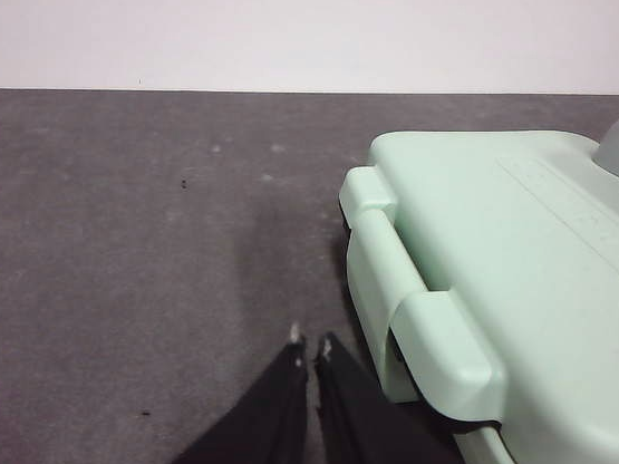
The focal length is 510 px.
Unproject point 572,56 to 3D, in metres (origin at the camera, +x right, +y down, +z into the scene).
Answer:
(0.389, -0.260, 0.748)

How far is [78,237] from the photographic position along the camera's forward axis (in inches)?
14.65

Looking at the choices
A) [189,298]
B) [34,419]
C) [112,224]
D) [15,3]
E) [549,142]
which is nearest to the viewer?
[34,419]

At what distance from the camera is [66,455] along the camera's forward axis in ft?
0.746

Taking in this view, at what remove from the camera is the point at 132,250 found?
14.23 inches

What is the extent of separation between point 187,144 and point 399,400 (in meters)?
0.372

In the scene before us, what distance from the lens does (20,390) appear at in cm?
25.5

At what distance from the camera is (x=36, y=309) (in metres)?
0.305

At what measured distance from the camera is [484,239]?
235 mm

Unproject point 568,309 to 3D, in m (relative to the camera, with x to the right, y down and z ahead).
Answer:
(0.098, 0.030, 0.193)

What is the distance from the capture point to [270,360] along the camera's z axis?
28.1cm

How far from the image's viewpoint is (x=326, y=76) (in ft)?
2.304

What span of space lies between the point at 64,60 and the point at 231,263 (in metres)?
0.439

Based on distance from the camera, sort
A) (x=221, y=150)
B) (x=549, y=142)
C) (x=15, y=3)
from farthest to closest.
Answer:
(x=15, y=3) > (x=221, y=150) > (x=549, y=142)

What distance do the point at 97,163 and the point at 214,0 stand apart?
280 mm

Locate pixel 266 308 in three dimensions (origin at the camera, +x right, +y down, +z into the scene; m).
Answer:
(-0.027, 0.048, 0.318)

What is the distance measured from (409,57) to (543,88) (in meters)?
0.226

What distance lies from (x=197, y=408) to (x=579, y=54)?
0.758 metres

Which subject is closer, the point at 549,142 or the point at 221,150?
the point at 549,142

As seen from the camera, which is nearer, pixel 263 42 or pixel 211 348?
pixel 211 348

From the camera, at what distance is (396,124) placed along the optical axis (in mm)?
618

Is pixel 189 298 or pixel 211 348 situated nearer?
pixel 211 348

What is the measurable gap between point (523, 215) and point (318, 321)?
0.434 feet
